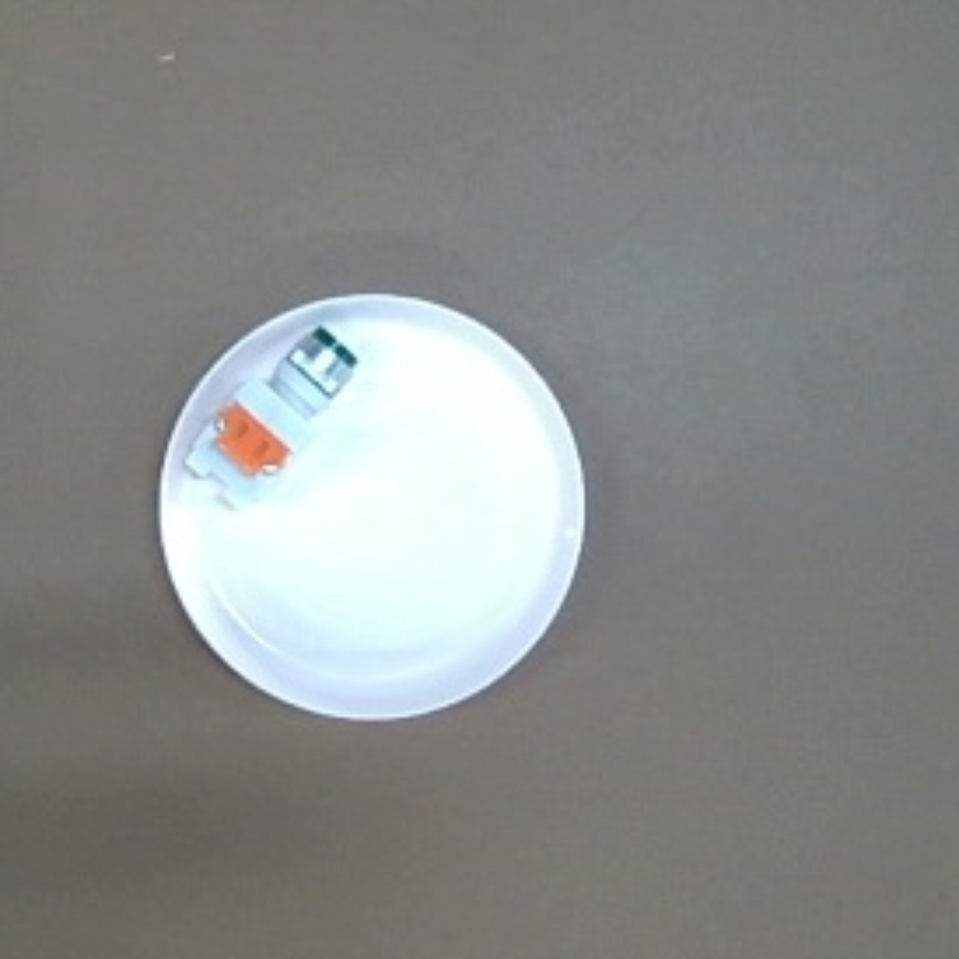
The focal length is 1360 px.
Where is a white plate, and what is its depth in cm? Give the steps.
Pixel: (397, 579)
Edges: (372, 295), (372, 719)
Apparent size = 719 − 295 = 424 px
Actual size ≈ 18.5 cm
Depth = focal length × actual size ÷ apparent size = 1360 × 18.5 ÷ 424 = 59.3 cm
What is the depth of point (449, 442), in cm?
60.2
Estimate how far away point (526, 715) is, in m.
0.612
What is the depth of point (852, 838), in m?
0.613
